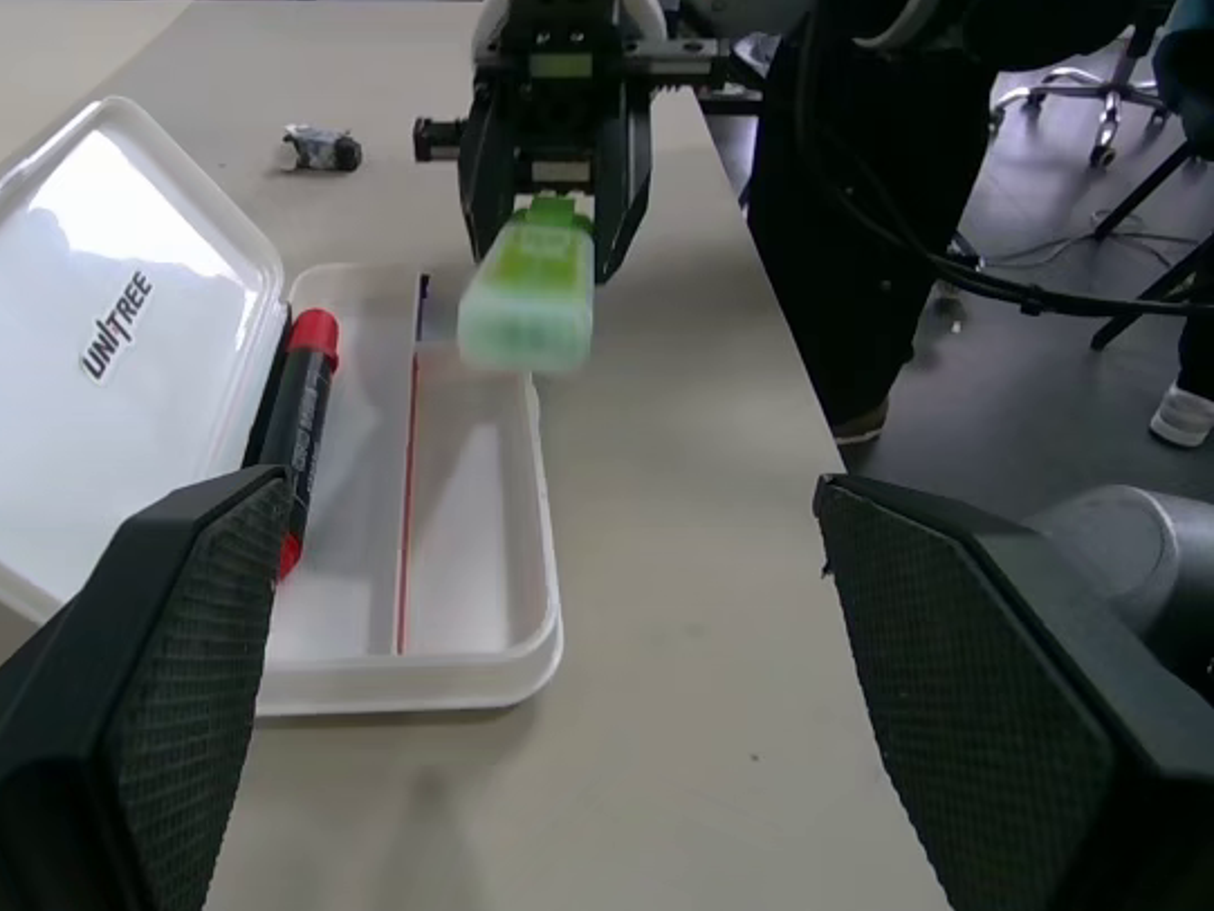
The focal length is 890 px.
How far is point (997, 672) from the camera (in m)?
0.07
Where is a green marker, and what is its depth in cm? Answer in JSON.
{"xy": [523, 319], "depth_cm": 21.1}
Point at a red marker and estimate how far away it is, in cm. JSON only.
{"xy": [299, 409], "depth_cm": 26.2}
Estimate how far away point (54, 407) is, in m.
0.21
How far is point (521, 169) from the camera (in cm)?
28.0
